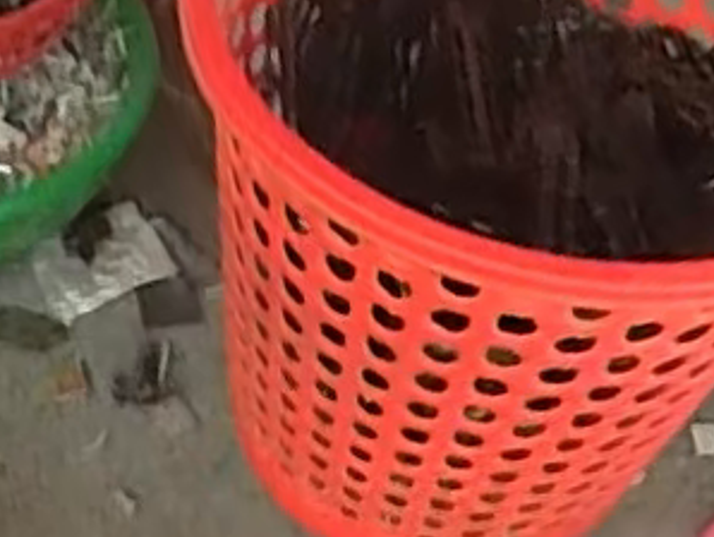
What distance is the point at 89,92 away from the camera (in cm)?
69.3

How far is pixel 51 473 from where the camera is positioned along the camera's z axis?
0.64 m

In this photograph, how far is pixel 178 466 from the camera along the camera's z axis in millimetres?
652

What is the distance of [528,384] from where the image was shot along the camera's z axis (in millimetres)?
479

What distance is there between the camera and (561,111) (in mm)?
570

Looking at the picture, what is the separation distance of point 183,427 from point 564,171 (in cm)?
22.8

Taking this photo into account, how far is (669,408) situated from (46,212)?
29.6 centimetres

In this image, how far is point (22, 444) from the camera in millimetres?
647

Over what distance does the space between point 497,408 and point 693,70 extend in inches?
7.12

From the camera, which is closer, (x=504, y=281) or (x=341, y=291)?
(x=504, y=281)

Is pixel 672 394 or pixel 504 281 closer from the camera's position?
pixel 504 281

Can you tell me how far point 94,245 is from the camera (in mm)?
716

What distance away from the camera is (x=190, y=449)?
0.66 metres

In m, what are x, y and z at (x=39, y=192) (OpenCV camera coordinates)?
(-0.142, -0.034, 0.644)

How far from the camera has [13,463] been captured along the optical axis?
0.64 m

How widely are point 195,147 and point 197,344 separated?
0.515 feet

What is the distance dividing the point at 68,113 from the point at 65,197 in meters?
0.05

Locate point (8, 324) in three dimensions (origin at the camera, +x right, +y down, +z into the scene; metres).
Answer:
(-0.166, 0.026, 0.682)

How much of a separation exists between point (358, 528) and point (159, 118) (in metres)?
0.29

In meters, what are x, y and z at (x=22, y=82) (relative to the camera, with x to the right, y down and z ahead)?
(-0.157, -0.087, 0.679)
